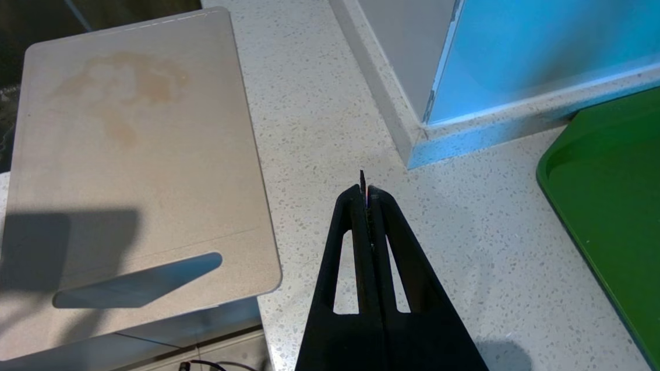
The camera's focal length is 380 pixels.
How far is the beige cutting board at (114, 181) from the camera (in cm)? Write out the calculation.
True span ≈ 25.8 cm
Opposite edges: (7, 204), (256, 153)
Span in the image = √((256 − 7)² + (204 − 153)²) = 254 px
Distance from the camera = focal length × true span ÷ span in the image = 380 × 25.8 ÷ 254 = 38.6 cm
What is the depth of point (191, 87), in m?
0.429
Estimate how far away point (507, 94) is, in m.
0.334
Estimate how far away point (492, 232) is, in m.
0.348
